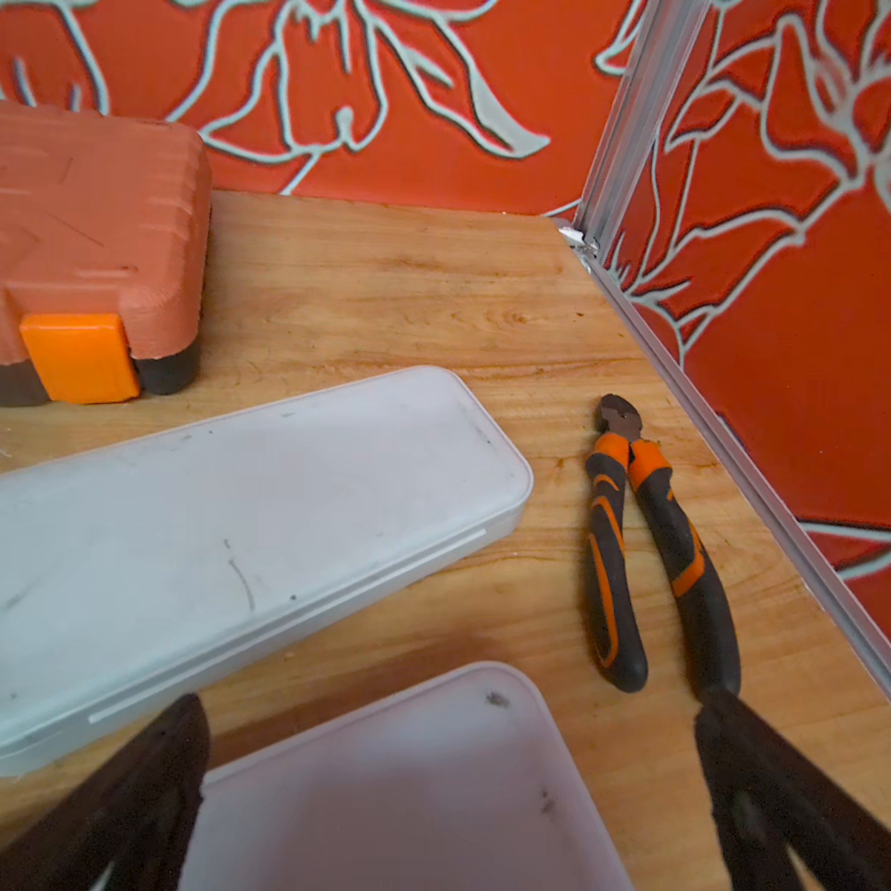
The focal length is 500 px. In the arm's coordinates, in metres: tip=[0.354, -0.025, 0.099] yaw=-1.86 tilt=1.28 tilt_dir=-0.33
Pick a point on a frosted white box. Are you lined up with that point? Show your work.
Frosted white box: at (414, 788)
Spot straight below the gripper: (426, 803)
Offset right in the picture ~ -0.004 m
Offset up in the picture ~ 0.003 m
Picture right, in the arm's axes = (cos(yaw), sin(yaw)) = (cos(-1.86), sin(-1.86)) = (-0.285, -0.958)
Picture up, in the arm's axes = (-sin(yaw), cos(yaw)) = (0.958, -0.285)
Move = offset right * picture right + offset up * picture up = -0.004 * (-0.285, -0.958) + 0.003 * (0.958, -0.285) = (0.004, 0.003) m
Target = tip + move = (0.354, -0.025) + (0.004, 0.003) = (0.358, -0.022) m
Length of the move = sqrt(0.004**2 + 0.003**2) = 0.005 m
Lined up (within 0.02 m)? 0.005 < 0.02, so yes
